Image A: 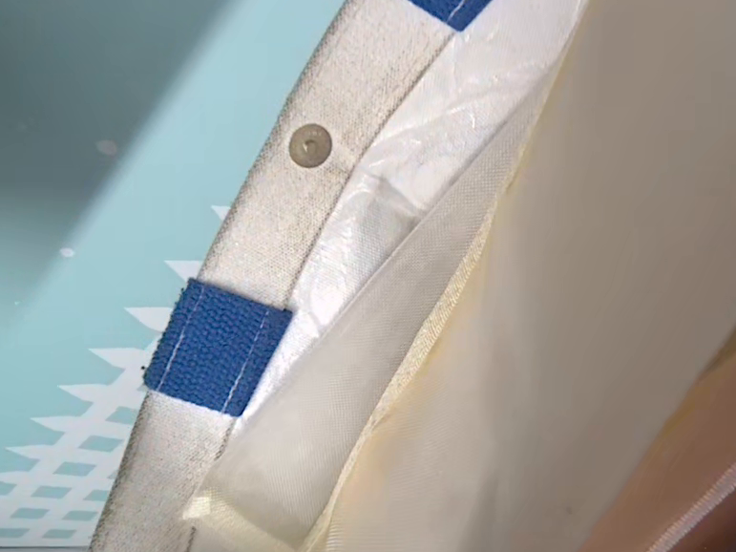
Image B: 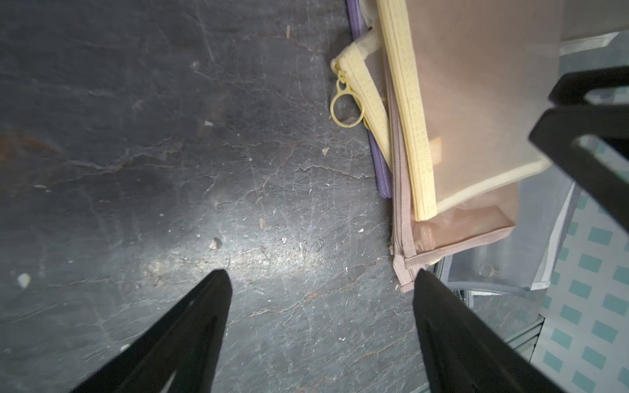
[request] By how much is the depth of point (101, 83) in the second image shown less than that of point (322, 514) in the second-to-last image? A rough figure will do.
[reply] 13 cm
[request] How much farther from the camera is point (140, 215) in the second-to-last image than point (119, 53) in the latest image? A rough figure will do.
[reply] 31 cm
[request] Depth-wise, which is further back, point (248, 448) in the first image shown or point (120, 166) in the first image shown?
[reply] point (120, 166) in the first image shown
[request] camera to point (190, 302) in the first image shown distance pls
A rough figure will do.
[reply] 23 cm
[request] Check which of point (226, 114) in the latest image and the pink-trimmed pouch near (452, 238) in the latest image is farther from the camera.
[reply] the pink-trimmed pouch near (452, 238) in the latest image
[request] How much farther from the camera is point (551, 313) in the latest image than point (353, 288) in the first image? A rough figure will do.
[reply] 30 cm
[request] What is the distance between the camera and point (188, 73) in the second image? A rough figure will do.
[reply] 12 cm
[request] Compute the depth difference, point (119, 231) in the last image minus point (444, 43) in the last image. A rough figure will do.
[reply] -3 cm
